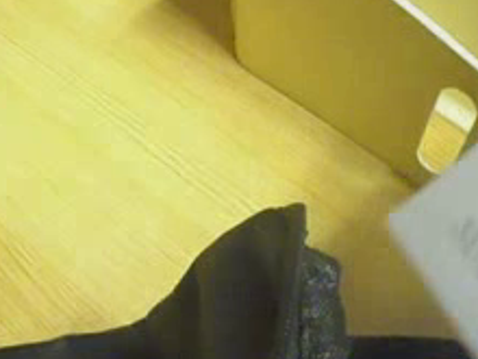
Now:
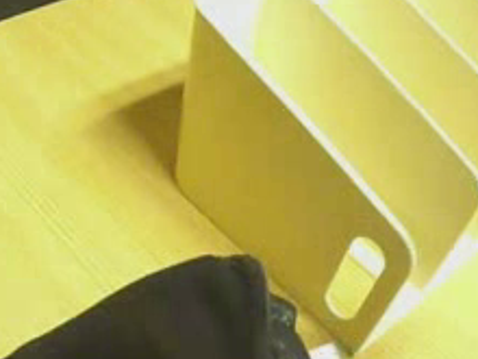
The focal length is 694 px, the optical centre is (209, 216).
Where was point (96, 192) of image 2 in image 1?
[159, 84]
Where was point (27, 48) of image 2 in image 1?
out of view
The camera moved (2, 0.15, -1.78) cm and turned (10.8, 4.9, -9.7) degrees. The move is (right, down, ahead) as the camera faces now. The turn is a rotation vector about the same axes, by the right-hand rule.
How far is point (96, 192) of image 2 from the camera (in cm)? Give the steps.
Same point in image 1: (159, 84)
Lens distortion: too large to triangulate
Estimated depth ≈ 53.3 cm
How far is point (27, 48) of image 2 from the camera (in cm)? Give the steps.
Same point in image 1: out of view, so can't triangulate
Estimated depth ≈ 62.6 cm
